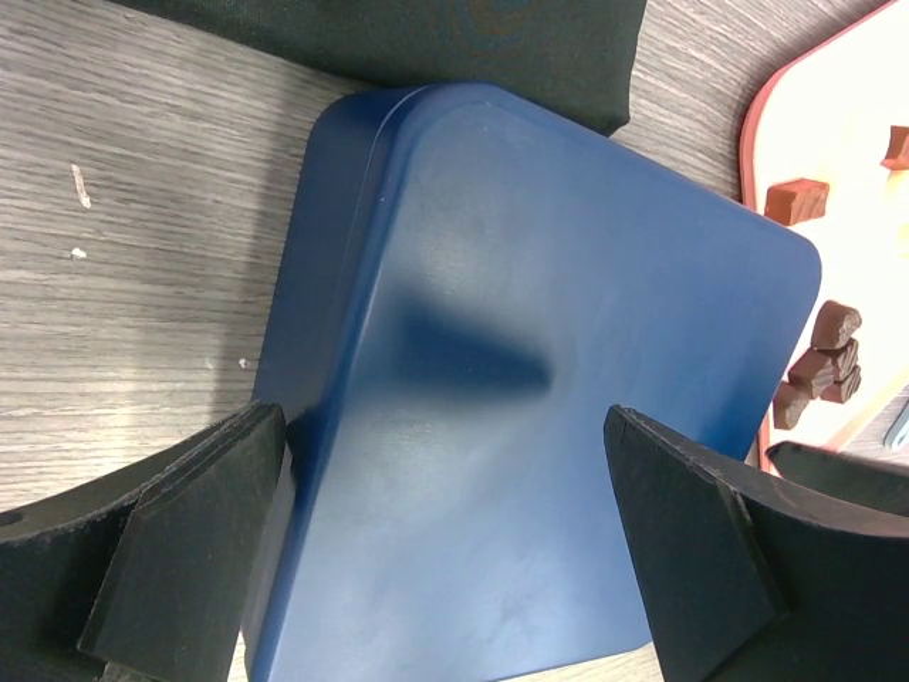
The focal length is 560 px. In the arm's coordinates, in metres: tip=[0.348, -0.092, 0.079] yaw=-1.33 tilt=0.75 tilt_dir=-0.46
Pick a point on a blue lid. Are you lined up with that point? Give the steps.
Blue lid: pixel (497, 277)
Spot straight below the gripper: (443, 412)
Gap right in the image ~ 0.011 m
Gap up in the image ~ 0.036 m
Image right, in the arm's axes = (cos(yaw), sin(yaw)) = (cos(-1.33), sin(-1.33)) = (0.238, -0.971)
Image up, in the arm's axes = (-sin(yaw), cos(yaw)) = (0.971, 0.238)
Move = gap right * image right + gap up * image up = 0.011 * (0.238, -0.971) + 0.036 * (0.971, 0.238) = (0.038, -0.002) m
New position = tip + move = (0.348, -0.092) + (0.038, -0.002) = (0.386, -0.094) m
Length of the move = sqrt(0.038**2 + (-0.002)**2) = 0.038 m
Lined up (within 0.02 m)? 0.038 >= 0.02, so no
